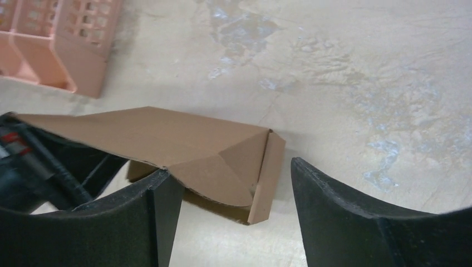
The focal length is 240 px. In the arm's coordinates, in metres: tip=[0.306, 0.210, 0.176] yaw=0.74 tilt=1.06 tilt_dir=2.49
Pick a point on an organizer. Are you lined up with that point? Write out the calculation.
Organizer: at (56, 33)
Where the gripper would land if it went straight down: (272, 165)
Gap right in the picture ≈ -0.276 m
Gap up in the picture ≈ 0.175 m
Picture right, in the arm's axes = (cos(yaw), sin(yaw)) = (cos(0.74), sin(0.74)) = (0.738, 0.674)
Picture up, in the arm's axes = (-sin(yaw), cos(yaw)) = (-0.674, 0.738)
Move = gap right × picture right + gap up × picture up = -0.276 × (0.738, 0.674) + 0.175 × (-0.674, 0.738) = (-0.322, -0.057) m
New position = tip + move = (0.306, 0.210) + (-0.322, -0.057) = (-0.016, 0.153) m
Length of the move = √((-0.322)² + (-0.057)²) = 0.327 m
Lined up (within 0.02 m)? 0.327 ≥ 0.02, so no
